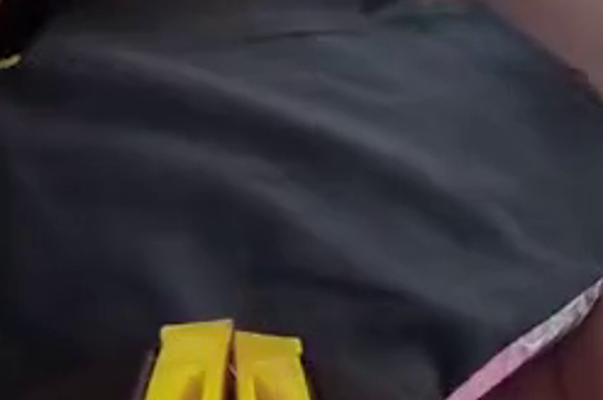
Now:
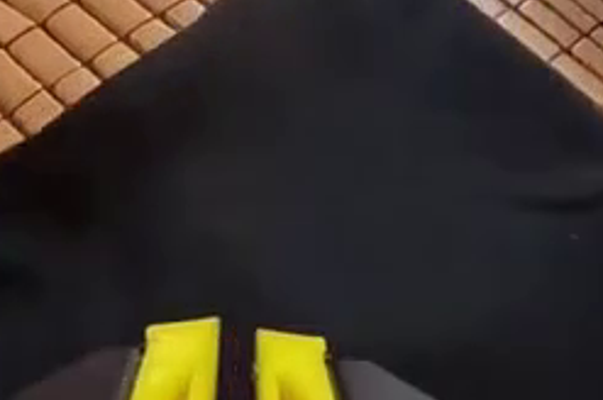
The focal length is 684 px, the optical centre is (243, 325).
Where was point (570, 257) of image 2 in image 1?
[483, 238]
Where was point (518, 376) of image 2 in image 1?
[431, 303]
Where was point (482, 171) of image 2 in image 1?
[427, 149]
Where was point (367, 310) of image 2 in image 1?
[322, 199]
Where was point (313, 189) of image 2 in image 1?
[297, 100]
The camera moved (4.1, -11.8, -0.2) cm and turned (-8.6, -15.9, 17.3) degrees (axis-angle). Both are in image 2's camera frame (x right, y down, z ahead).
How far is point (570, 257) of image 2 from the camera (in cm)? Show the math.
Match in image 1: (483, 238)
Lens distortion: too large to triangulate
Depth by eye ≈ 30.8 cm
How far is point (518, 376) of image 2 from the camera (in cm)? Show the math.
Match in image 1: (431, 303)
Lens distortion: too large to triangulate
Depth by eye ≈ 28.5 cm
